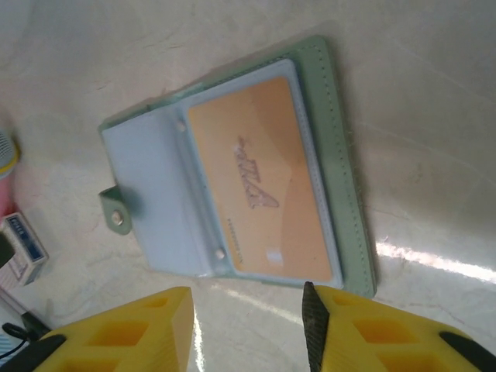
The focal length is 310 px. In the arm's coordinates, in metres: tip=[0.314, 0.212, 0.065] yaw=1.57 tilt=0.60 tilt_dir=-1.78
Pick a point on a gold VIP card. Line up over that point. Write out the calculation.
Gold VIP card: pixel (245, 129)
Where the gripper would land: (308, 239)
Gap right in the image ≈ -0.030 m
Gap up in the image ≈ 0.044 m
Image right, in the arm's axes = (cos(yaw), sin(yaw)) = (cos(1.57), sin(1.57)) = (0.001, 1.000)
Image up, in the arm's axes = (-sin(yaw), cos(yaw)) = (-1.000, 0.001)
Move = gap right × image right + gap up × image up = -0.030 × (0.001, 1.000) + 0.044 × (-1.000, 0.001) = (-0.044, -0.030) m
New position = tip + move = (0.314, 0.212) + (-0.044, -0.030) = (0.270, 0.182) m
Length of the move = √((-0.044)² + (-0.030)²) = 0.053 m
Lined up to begin with (within 0.02 m)? 0.053 ≥ 0.02, so no
